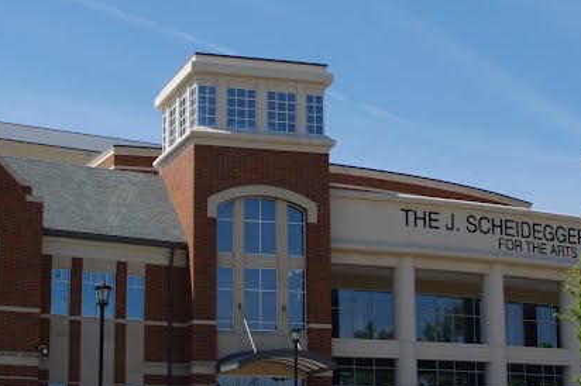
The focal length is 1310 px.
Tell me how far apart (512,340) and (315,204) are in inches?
630

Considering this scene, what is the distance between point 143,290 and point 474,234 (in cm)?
1620

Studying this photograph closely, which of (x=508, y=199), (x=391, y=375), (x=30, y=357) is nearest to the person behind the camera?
(x=30, y=357)

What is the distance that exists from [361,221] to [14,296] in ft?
52.7

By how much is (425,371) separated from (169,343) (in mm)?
13336

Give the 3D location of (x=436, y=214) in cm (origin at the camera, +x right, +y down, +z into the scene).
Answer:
(659, 98, 5949)

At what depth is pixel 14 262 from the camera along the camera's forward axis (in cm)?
4944

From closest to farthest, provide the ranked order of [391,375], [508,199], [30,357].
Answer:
[30,357] < [391,375] < [508,199]

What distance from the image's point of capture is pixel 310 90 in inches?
2227

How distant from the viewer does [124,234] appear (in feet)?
174

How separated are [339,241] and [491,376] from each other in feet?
33.0

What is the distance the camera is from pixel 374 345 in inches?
2273

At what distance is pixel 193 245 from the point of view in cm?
5322

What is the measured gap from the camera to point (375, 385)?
5855 cm

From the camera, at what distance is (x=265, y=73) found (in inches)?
2181

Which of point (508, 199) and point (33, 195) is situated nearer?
point (33, 195)

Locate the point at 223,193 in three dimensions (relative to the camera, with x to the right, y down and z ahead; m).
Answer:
(-2.77, 0.03, 54.05)

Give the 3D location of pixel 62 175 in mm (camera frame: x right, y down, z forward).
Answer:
(-9850, -763, 56502)

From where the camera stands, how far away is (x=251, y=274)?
5421cm

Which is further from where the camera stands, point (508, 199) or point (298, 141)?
point (508, 199)

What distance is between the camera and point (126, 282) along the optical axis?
52.9 metres

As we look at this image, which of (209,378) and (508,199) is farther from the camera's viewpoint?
(508,199)

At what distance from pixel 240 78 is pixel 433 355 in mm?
15300
